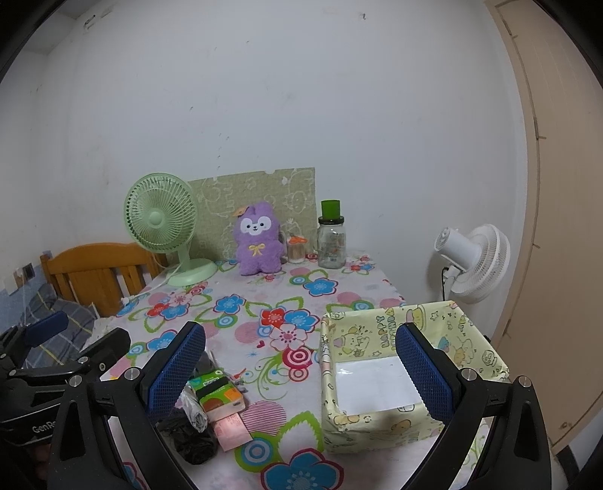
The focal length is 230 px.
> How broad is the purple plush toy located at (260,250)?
4.9 inches
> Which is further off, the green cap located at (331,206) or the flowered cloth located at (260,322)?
the green cap
